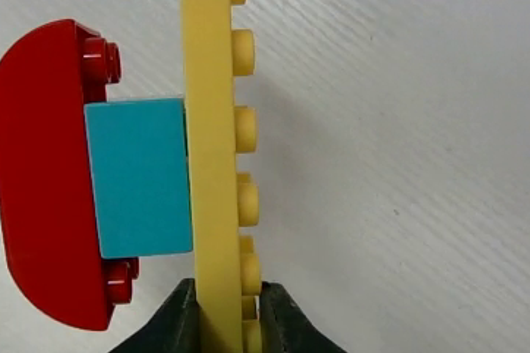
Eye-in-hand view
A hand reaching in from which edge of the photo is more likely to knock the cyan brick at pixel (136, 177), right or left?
left

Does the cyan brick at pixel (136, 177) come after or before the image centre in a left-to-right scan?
before

